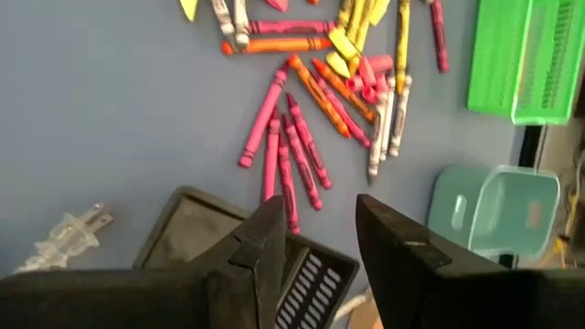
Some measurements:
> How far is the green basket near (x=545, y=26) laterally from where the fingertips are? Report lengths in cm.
Right 29 centimeters.
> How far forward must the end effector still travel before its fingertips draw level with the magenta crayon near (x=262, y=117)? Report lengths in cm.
13 centimeters.
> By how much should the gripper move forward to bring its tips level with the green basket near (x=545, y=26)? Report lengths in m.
0.28 meters.
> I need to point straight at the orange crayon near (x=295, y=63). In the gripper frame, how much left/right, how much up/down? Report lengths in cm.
Left 1 centimeter / up 5 centimeters.
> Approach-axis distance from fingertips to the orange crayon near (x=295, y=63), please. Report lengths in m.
0.15 meters.
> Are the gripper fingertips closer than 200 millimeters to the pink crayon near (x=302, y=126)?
Yes.
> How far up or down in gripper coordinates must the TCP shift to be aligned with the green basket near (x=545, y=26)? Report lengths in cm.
Move 8 centimeters up.
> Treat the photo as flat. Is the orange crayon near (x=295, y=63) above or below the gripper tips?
The orange crayon near (x=295, y=63) appears above the gripper tips in the photo.
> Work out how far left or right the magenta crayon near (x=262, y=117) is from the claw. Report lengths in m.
Left 0.03 meters.
